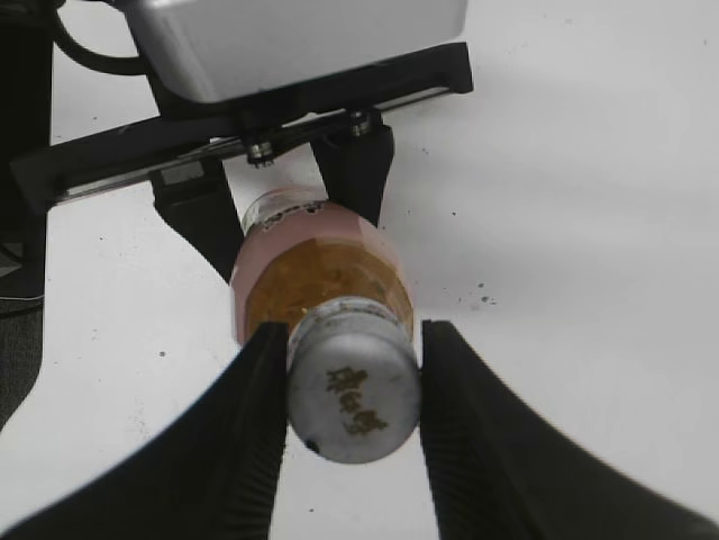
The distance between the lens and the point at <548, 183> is 13.6 inches.
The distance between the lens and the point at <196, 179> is 7.3 inches.
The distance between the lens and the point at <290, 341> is 4.8 inches.
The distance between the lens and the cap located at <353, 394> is 4.4 inches.
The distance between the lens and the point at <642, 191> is 13.9 inches.
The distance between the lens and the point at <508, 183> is 13.4 inches.
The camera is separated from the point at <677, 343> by 14.7 inches.
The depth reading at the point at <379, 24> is 4.5 inches.
